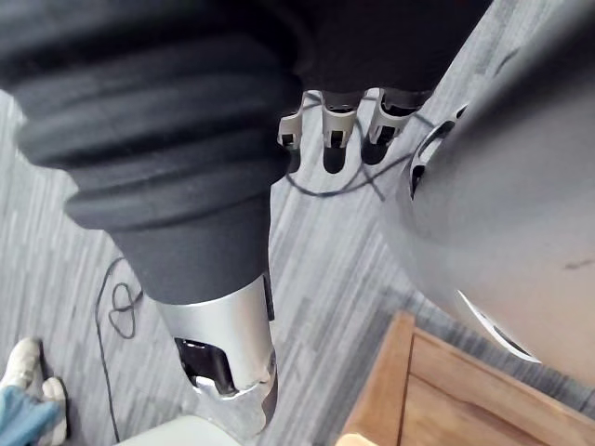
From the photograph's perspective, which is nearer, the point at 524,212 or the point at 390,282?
the point at 524,212

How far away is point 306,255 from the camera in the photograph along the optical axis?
690 millimetres

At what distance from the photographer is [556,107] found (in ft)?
0.27

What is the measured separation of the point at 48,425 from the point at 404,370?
53.07 inches

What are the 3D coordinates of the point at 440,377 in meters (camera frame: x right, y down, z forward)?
(0.200, 0.192, 0.376)

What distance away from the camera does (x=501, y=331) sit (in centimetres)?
13.7

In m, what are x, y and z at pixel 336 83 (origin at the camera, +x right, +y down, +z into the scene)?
(0.013, -0.041, 0.078)

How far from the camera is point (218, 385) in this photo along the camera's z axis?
0.255 feet

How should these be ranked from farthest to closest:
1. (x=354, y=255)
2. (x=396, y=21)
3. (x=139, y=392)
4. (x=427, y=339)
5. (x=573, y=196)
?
(x=139, y=392) > (x=354, y=255) > (x=427, y=339) > (x=573, y=196) > (x=396, y=21)

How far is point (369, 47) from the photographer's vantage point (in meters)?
0.07

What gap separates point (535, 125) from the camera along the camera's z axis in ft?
0.30

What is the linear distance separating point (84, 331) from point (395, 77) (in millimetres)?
1352

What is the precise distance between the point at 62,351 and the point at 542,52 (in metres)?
1.55

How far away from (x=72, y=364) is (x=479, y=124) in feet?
4.86

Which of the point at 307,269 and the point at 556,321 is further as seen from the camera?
the point at 307,269

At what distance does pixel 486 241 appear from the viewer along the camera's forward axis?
4.71 inches

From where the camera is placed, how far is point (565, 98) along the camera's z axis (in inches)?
3.11

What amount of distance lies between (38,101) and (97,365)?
1.30 metres

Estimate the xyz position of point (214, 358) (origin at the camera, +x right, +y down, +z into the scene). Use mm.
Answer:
(-19, 31, 71)

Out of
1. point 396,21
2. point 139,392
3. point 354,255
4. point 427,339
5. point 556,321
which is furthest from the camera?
point 139,392

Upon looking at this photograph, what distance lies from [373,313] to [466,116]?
54.7 centimetres

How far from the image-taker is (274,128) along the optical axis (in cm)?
6.2

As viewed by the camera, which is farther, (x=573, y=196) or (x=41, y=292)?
(x=41, y=292)
